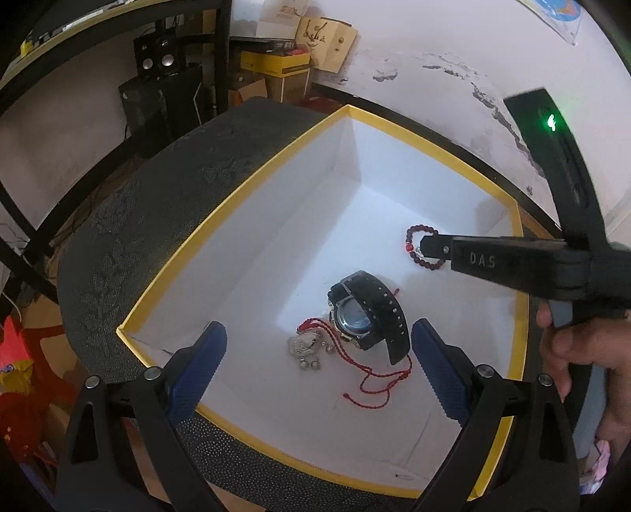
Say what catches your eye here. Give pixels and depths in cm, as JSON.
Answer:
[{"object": "box", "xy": [233, 220], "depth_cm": 16.4}]

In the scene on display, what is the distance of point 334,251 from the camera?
0.27m

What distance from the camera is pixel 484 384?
0.06 metres

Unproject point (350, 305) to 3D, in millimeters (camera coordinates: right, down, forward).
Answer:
(27, 40, 190)

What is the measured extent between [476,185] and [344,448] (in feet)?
1.03

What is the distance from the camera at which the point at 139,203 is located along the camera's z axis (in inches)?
10.22

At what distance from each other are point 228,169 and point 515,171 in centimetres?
173.6

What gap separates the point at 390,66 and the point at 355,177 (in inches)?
52.73

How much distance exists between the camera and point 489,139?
1.11 meters

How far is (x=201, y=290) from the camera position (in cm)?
16.7

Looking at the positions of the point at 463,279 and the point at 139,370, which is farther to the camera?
the point at 463,279

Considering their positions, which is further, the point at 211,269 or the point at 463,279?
the point at 463,279

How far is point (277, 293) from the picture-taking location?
0.23m

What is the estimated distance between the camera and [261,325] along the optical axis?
212 millimetres

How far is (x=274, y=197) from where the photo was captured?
8.24 inches

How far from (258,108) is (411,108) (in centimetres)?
126.6

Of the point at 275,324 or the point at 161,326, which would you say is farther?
the point at 275,324

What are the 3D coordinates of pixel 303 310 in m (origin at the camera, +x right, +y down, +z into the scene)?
(-0.012, 0.053, 0.227)
